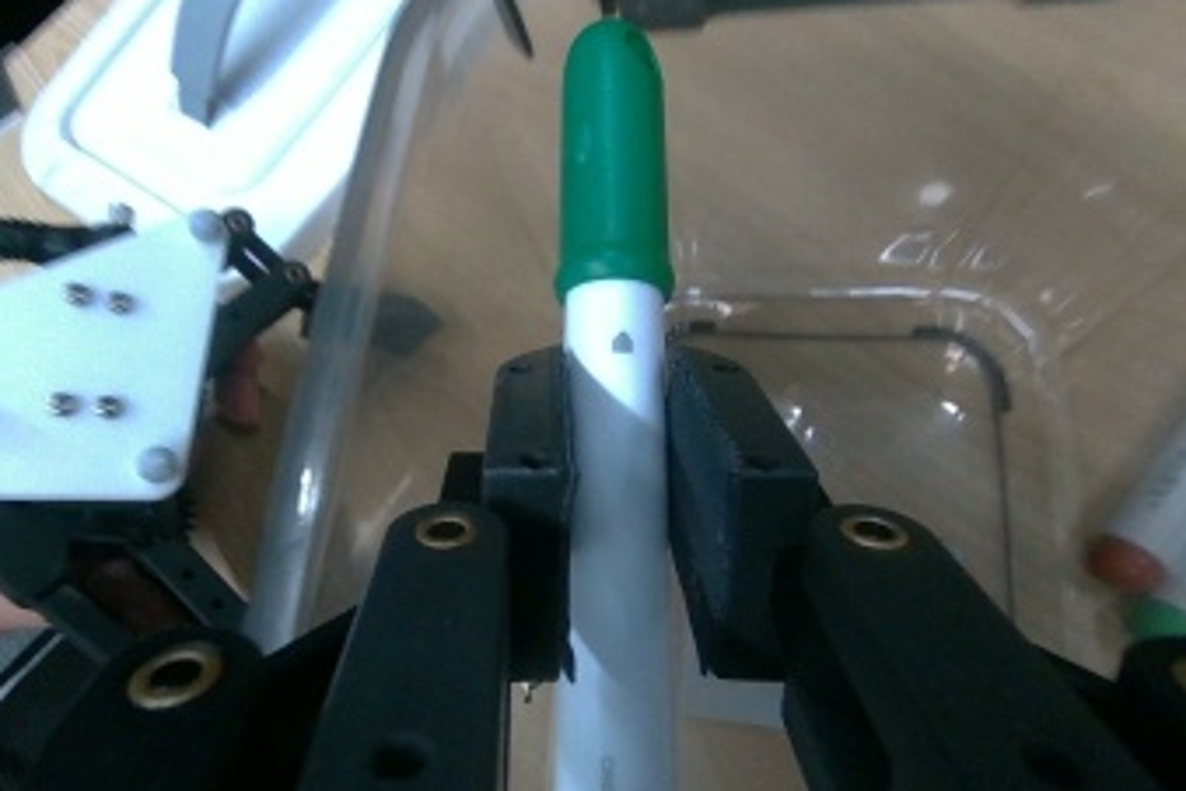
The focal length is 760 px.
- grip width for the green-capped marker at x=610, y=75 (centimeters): 1.6
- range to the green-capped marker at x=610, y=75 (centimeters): 12.4
